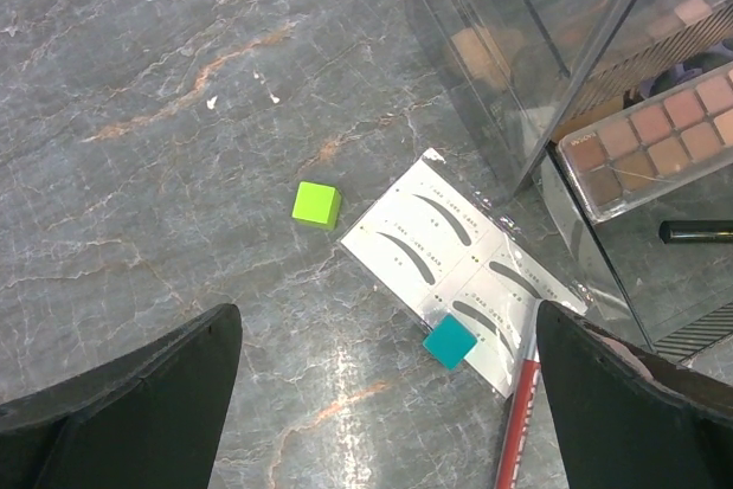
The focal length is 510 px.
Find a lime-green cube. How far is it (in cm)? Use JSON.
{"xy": [316, 204], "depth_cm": 33.4}
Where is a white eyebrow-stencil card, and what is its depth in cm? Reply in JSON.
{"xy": [463, 268], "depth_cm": 34.4}
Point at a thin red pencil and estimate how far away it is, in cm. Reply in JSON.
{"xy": [516, 422], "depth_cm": 31.5}
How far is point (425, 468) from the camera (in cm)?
32.6
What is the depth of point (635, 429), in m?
0.088
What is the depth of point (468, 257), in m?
0.345
